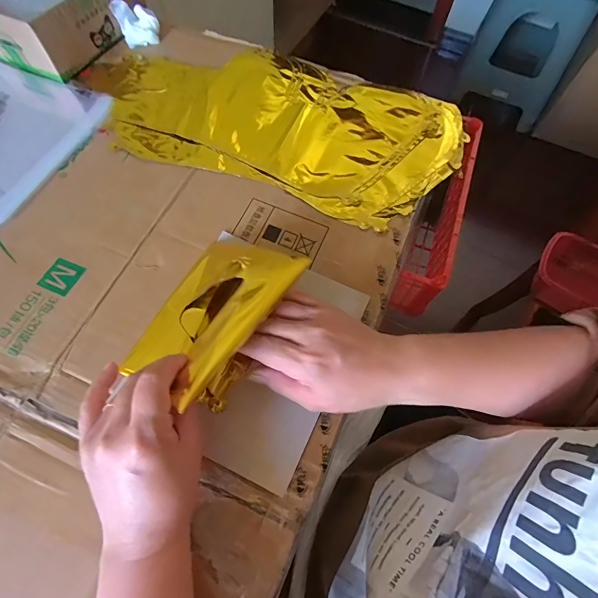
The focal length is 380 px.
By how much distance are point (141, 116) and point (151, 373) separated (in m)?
0.360

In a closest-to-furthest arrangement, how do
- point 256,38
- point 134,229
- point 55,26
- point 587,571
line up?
point 587,571
point 134,229
point 55,26
point 256,38

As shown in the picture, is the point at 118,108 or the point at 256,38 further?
the point at 256,38

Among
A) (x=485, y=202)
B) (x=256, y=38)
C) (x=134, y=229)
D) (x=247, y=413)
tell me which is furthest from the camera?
(x=485, y=202)

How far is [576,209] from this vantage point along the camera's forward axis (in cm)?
164.6

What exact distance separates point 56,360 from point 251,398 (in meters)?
0.174

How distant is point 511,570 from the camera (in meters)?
0.201

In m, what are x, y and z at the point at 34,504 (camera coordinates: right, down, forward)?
(-0.198, 0.154, 0.282)

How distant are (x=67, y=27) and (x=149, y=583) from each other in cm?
58.2

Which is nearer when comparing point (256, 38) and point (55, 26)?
point (55, 26)

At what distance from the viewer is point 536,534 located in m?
0.201

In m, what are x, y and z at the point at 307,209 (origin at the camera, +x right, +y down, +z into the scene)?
(0.010, -0.097, 0.408)

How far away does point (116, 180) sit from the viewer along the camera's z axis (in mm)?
415

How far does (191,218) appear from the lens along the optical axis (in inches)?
15.63

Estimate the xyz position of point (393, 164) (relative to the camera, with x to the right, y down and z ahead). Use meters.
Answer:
(0.111, -0.158, 0.441)

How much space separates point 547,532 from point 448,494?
0.405ft

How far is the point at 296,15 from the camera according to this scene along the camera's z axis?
5.699ft

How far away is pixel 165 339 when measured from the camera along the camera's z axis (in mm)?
323

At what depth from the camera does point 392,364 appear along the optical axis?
0.935 feet

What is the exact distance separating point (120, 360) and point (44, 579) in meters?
0.158

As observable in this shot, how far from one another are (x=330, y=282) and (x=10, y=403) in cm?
29.6

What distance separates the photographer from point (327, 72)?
513mm

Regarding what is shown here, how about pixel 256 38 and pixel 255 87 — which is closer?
pixel 255 87
